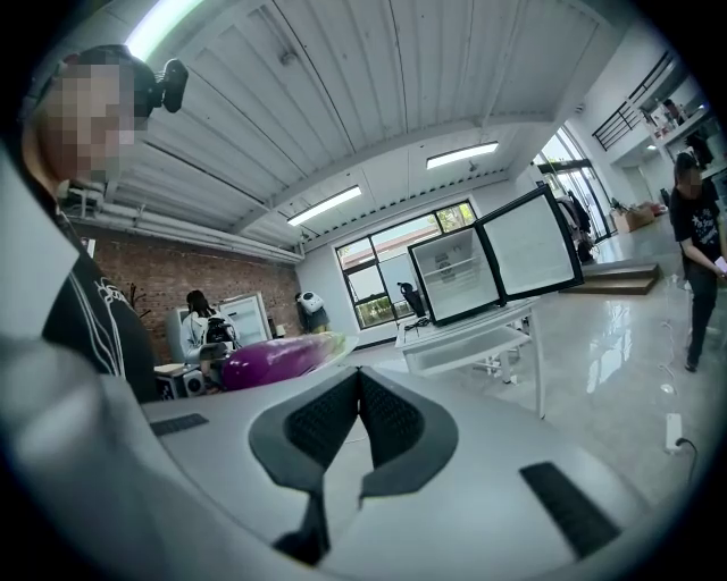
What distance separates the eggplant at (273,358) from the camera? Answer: Roughly 0.141 metres.
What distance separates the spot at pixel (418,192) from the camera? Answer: Roughly 3.381 metres.
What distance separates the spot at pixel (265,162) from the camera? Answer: Roughly 1.592 metres.
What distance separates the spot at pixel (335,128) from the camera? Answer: Roughly 1.473 metres.
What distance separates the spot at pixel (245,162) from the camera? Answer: Roughly 1.470 metres.
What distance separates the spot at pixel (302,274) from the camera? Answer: Roughly 4.253 metres.
